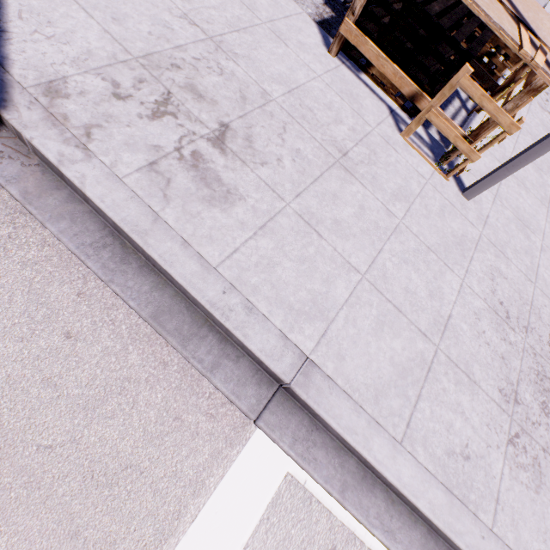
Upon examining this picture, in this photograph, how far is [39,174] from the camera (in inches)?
102

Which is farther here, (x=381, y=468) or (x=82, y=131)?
(x=82, y=131)

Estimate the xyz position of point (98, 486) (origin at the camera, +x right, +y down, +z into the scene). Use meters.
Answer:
(-1.29, 1.55, 2.01)

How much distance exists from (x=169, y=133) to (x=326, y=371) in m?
3.04

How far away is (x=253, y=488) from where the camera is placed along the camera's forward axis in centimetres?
235

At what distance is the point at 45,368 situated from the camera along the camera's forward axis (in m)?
2.15

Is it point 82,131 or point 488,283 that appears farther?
point 488,283

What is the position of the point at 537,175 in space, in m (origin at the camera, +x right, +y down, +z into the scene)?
(6.02, -2.28, 6.31)

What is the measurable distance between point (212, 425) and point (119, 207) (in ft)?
7.00

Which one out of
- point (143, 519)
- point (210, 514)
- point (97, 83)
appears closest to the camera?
point (143, 519)

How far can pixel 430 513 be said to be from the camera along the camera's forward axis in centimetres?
253

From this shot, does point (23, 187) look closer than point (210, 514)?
No

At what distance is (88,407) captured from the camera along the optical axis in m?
2.15

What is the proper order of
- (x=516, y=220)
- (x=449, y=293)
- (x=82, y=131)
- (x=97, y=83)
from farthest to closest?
(x=516, y=220), (x=449, y=293), (x=97, y=83), (x=82, y=131)

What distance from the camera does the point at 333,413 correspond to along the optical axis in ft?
8.34

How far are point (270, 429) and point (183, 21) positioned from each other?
5255mm

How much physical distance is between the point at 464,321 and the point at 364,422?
2.11m

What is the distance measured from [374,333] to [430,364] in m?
0.82

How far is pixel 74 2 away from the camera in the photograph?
3242mm

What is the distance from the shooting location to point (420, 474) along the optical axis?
2631 mm

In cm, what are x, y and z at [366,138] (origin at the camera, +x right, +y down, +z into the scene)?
(146, -217, 438)

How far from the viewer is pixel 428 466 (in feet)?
8.92

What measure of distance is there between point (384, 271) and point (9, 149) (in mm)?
4123
